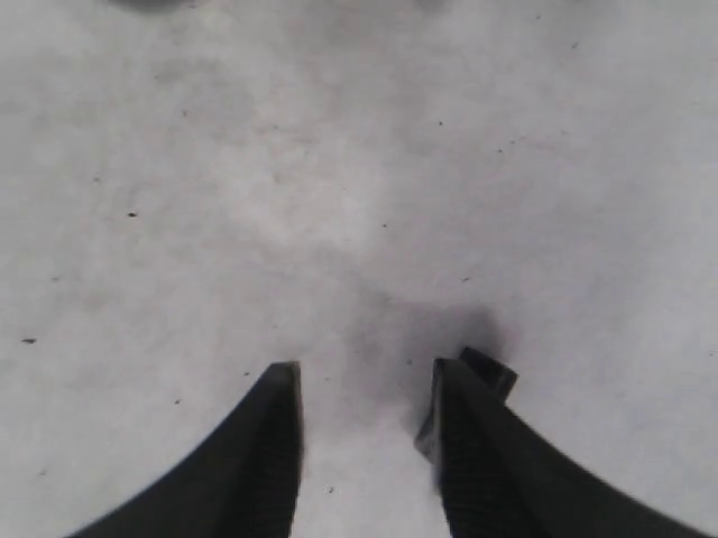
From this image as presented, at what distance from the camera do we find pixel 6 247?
17.8 centimetres

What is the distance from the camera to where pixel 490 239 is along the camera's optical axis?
178mm

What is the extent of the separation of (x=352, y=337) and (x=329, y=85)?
83 millimetres

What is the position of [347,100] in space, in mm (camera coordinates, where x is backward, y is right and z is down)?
(-183, -4, -48)

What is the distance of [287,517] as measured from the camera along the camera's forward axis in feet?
0.332

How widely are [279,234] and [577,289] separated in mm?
96

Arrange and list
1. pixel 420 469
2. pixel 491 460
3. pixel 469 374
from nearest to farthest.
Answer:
pixel 491 460
pixel 469 374
pixel 420 469

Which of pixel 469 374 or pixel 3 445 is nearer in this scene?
pixel 469 374

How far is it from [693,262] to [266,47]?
15.5cm

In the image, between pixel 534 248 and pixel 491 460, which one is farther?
pixel 534 248

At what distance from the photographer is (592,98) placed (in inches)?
7.21

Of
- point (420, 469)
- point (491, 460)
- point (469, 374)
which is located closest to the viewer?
point (491, 460)

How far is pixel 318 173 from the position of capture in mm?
181

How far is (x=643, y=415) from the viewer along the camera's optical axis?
0.569 ft

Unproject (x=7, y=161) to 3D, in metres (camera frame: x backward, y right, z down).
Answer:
(-0.181, -0.114, -0.027)

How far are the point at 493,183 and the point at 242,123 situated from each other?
0.276 ft

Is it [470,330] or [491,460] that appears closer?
[491,460]

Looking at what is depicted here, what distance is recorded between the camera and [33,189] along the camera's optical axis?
0.180m

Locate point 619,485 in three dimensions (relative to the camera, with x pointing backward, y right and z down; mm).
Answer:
(-172, 80, 74)

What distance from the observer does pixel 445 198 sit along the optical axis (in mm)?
180

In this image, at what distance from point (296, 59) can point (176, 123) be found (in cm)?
4.5

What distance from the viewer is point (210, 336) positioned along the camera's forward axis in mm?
175

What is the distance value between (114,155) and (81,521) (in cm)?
11.4
